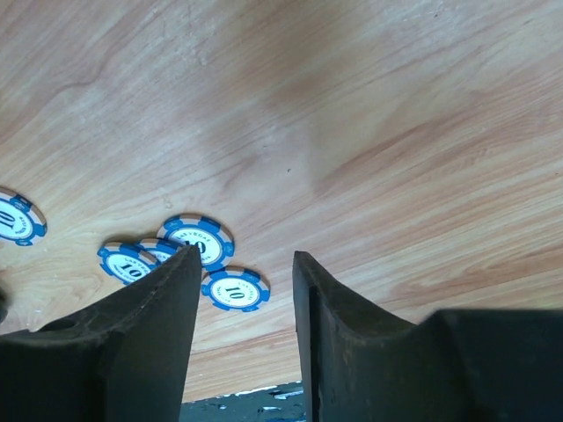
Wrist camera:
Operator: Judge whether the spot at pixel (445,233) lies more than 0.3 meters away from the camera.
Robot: no
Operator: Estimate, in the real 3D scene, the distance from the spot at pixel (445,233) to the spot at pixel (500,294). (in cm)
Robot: ~6.0 centimeters
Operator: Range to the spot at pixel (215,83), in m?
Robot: ~0.135 meters
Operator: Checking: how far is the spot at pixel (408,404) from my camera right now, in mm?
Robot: ~43 millimeters
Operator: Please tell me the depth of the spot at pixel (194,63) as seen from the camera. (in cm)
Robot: ~13.0 centimeters
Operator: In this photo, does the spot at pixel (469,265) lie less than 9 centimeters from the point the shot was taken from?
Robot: no
